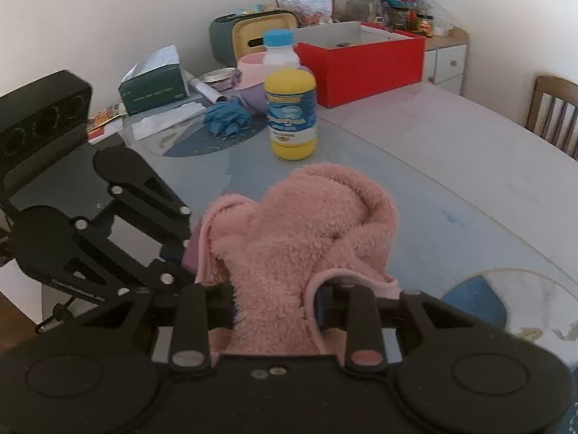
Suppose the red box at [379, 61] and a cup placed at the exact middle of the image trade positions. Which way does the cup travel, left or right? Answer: Right
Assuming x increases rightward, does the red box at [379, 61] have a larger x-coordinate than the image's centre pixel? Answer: Yes
